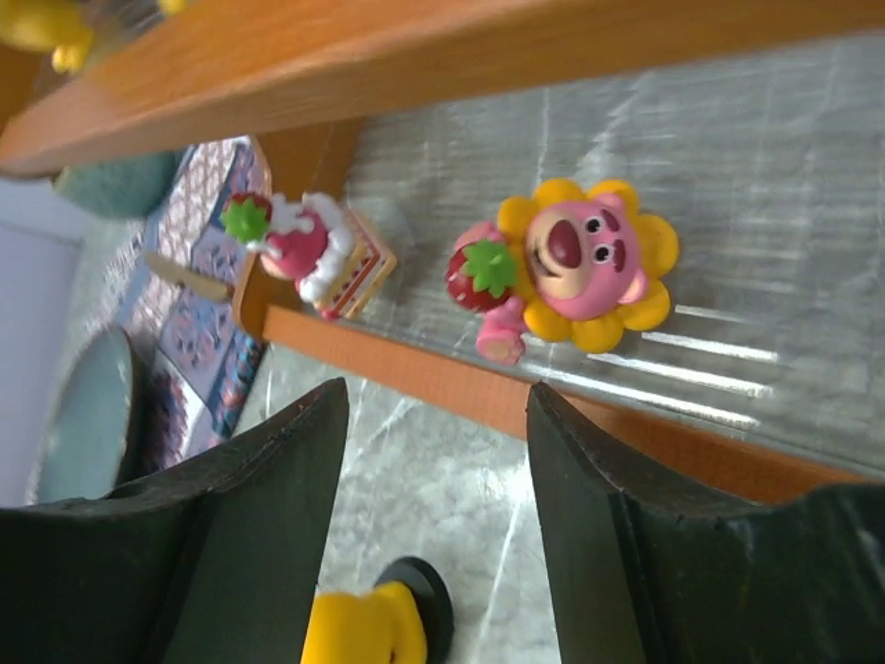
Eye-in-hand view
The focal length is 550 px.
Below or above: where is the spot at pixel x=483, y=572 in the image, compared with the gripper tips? below
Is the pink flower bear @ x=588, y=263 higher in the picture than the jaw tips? yes
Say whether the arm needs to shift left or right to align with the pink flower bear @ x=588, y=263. right
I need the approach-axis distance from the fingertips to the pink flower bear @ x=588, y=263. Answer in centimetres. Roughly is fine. 3
